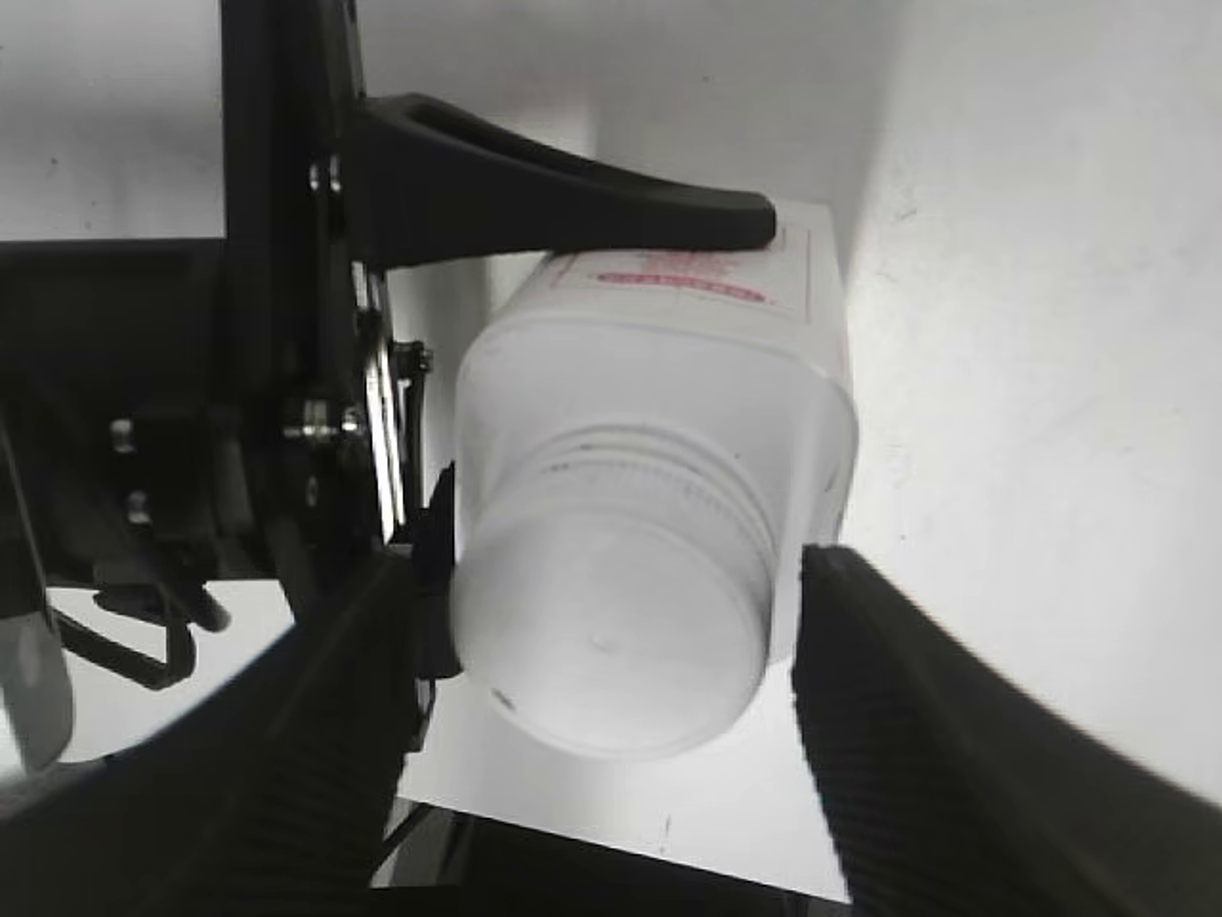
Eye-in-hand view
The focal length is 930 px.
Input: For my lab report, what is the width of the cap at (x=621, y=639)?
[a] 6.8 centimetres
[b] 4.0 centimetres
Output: [b]
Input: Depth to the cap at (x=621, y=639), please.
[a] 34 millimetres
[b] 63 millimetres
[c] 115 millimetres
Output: [c]
